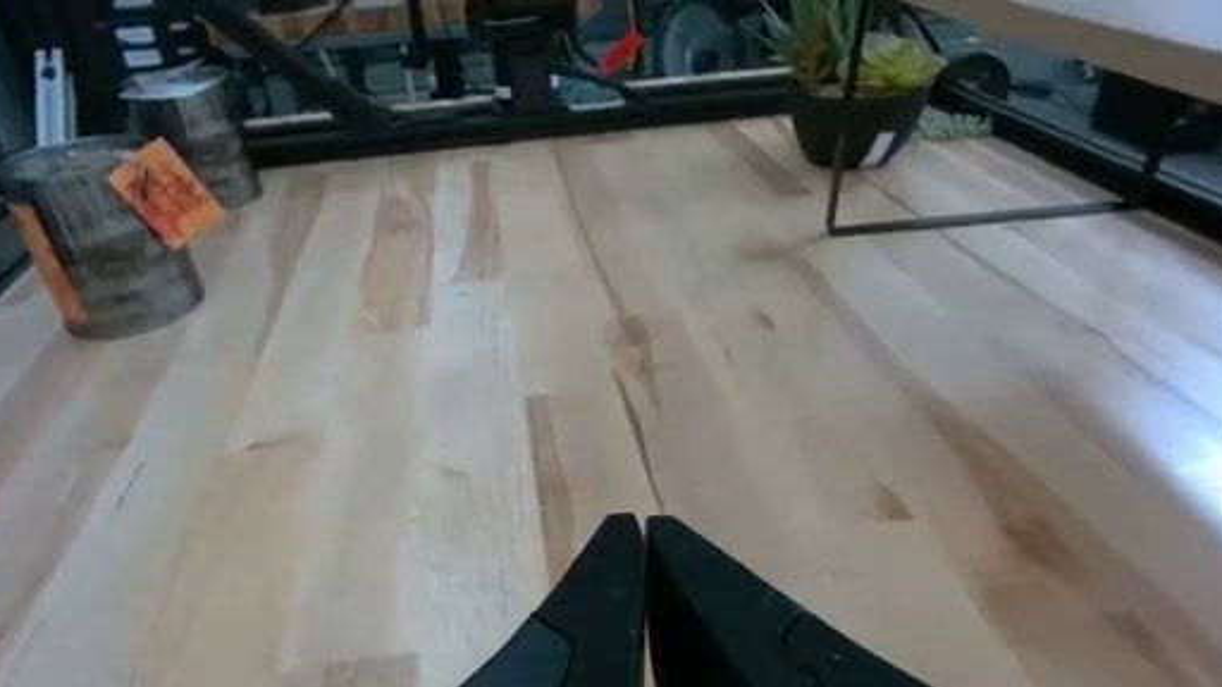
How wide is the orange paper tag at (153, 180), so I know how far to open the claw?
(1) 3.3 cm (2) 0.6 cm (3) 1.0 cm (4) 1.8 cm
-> (1) 3.3 cm
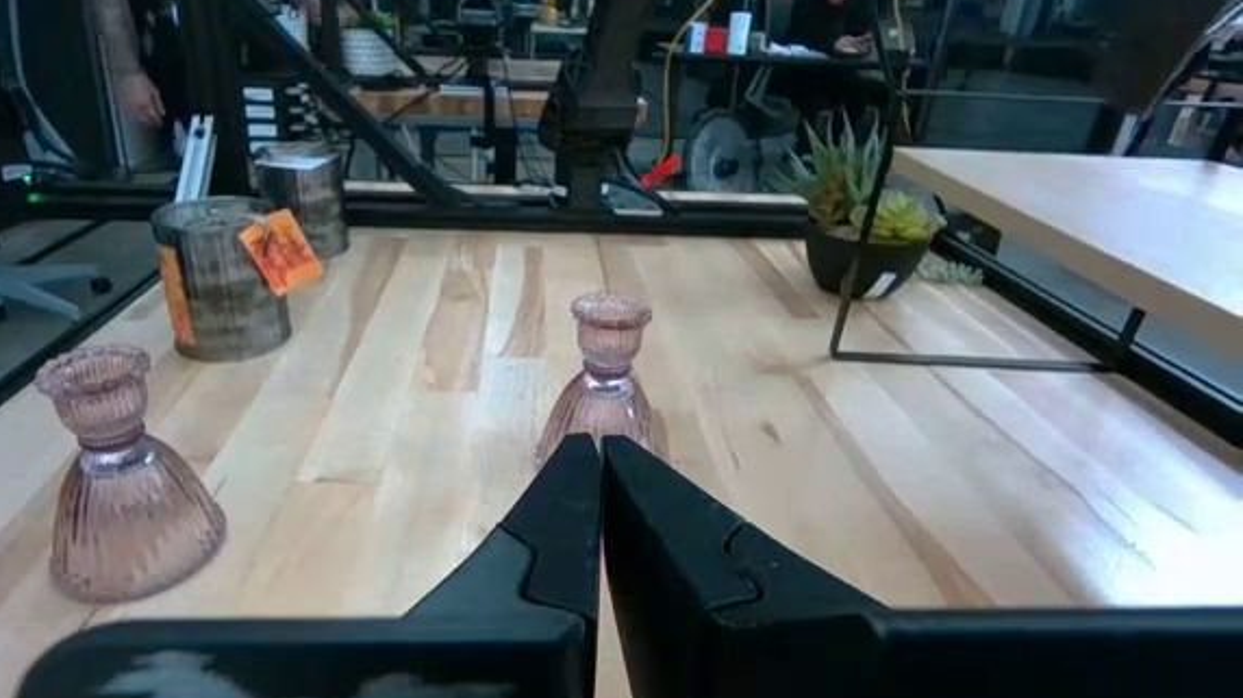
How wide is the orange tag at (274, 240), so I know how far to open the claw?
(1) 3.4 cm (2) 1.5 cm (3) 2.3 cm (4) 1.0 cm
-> (1) 3.4 cm
